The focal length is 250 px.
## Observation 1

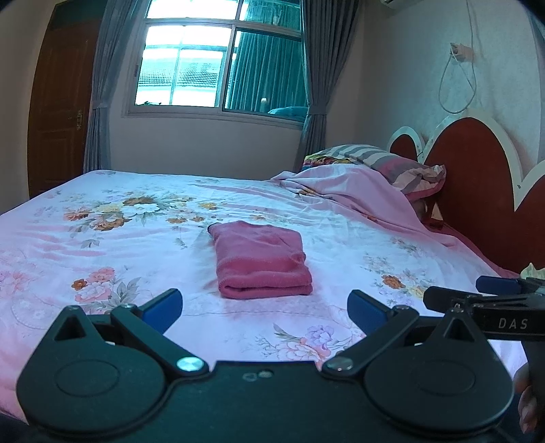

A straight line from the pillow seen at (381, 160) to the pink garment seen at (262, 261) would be 0.931 meters long.
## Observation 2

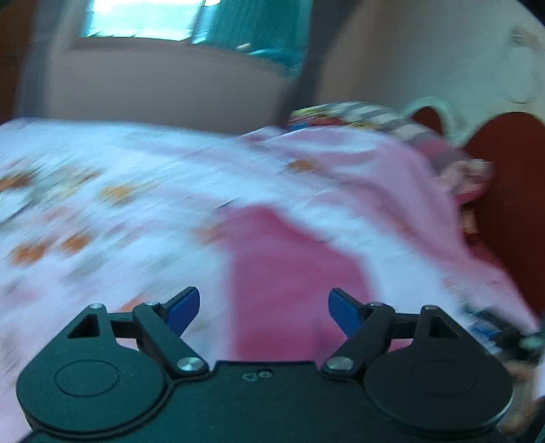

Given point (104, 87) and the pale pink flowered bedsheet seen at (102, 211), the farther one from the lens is point (104, 87).
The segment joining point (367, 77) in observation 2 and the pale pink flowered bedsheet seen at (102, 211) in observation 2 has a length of 1.849 meters.
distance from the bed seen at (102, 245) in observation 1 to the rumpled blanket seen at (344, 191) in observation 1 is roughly 0.905 meters
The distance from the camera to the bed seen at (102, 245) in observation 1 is 0.505 meters.
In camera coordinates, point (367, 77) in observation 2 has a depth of 1.473 meters.
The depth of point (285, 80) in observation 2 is 1.530 meters.
